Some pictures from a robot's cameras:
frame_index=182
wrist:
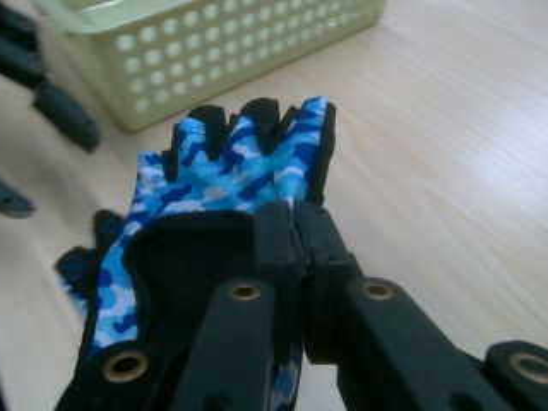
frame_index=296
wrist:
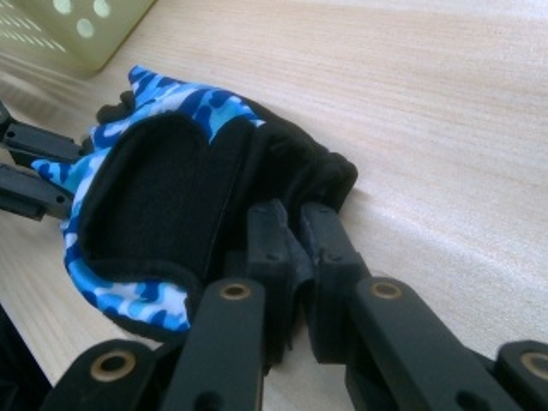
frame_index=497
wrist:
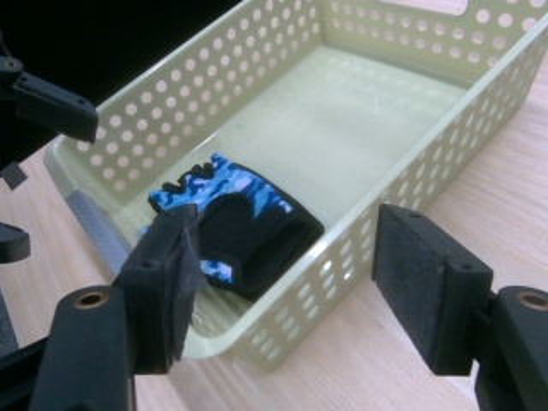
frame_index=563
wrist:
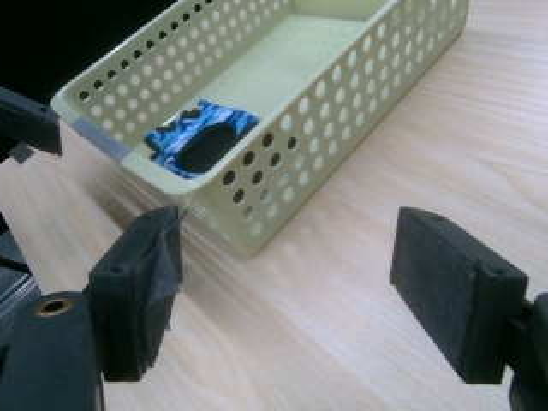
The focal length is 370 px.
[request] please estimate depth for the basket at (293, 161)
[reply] approx. 22.3 centimetres
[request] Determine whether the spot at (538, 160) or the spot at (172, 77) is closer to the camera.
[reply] the spot at (538, 160)
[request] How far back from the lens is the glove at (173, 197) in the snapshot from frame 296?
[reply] approx. 9.7 centimetres
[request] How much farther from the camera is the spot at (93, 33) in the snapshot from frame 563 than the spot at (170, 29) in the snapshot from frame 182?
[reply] 75.1 centimetres
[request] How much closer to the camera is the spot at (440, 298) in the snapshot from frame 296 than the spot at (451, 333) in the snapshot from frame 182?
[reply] 9.5 centimetres
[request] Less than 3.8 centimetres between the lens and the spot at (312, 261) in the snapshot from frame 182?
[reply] no
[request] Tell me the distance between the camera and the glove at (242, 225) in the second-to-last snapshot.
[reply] approx. 24.7 centimetres
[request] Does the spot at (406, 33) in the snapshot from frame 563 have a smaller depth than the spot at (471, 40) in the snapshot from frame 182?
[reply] yes
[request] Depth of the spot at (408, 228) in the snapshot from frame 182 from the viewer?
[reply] approx. 23.0 centimetres
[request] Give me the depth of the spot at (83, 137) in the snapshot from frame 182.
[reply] approx. 19.4 centimetres
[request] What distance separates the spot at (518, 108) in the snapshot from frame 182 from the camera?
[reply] approx. 30.0 centimetres
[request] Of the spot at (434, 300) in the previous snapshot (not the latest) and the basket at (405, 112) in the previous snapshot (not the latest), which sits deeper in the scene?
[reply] the basket at (405, 112) in the previous snapshot (not the latest)
